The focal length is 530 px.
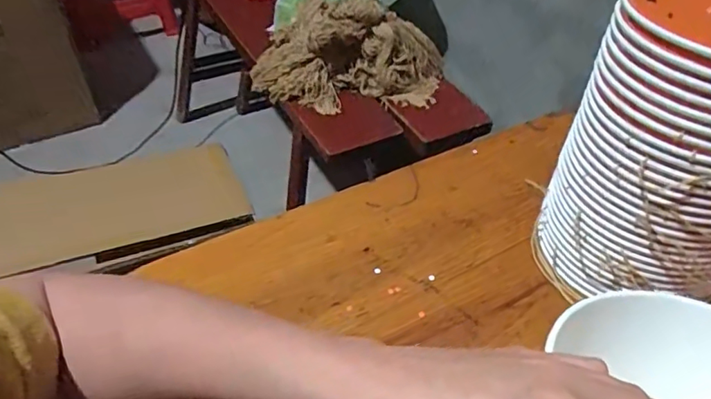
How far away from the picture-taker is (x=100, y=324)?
0.298 meters

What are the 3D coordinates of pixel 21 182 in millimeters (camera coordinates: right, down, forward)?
(-938, -46, 1583)

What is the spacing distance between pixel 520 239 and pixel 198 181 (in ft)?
4.335

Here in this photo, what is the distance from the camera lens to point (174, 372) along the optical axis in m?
0.266

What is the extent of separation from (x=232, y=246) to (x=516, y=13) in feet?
2.696

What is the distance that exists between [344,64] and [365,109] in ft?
0.314

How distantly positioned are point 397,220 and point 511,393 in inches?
13.55

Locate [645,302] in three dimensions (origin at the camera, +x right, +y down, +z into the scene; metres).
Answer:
(0.166, 0.059, 0.293)

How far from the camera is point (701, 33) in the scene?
11.76 inches

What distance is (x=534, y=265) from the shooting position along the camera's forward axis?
0.480m

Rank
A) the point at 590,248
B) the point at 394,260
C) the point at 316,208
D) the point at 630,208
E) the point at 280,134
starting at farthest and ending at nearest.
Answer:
the point at 280,134 → the point at 316,208 → the point at 394,260 → the point at 590,248 → the point at 630,208

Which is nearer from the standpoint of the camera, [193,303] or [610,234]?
[193,303]

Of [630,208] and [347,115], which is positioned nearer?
[630,208]

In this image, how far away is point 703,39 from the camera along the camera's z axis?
11.76 inches

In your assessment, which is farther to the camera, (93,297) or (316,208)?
(316,208)

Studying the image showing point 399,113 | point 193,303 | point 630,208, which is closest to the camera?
point 193,303

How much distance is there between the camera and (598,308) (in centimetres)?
28.8

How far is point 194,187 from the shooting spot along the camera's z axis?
1.661m

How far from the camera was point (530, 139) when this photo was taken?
607 mm

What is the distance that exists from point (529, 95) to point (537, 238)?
64.2 centimetres

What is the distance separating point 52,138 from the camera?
5.479ft

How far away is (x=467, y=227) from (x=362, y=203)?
0.109 metres

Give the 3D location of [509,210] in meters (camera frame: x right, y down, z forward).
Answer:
(0.159, 0.011, 0.536)
